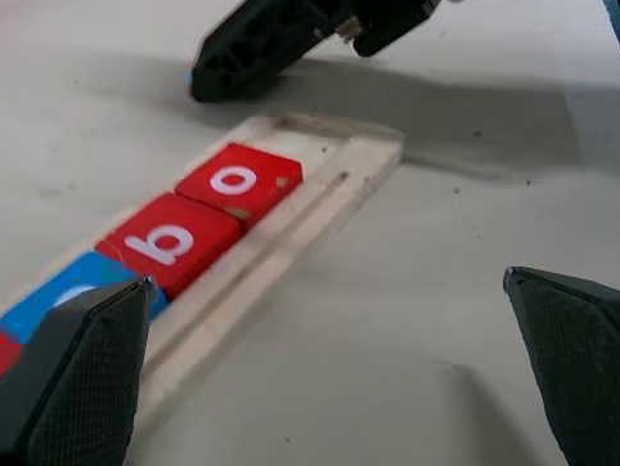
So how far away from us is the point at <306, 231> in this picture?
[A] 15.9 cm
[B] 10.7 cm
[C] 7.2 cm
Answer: A
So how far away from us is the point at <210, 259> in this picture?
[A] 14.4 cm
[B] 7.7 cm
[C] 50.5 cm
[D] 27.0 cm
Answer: A
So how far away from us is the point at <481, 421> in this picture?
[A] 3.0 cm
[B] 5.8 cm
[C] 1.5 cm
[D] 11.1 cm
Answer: D
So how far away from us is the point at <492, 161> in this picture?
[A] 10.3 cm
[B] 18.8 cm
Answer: B
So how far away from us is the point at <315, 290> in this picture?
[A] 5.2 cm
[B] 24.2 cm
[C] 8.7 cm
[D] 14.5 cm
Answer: D
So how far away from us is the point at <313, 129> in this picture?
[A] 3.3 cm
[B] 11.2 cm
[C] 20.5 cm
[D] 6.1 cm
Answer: C
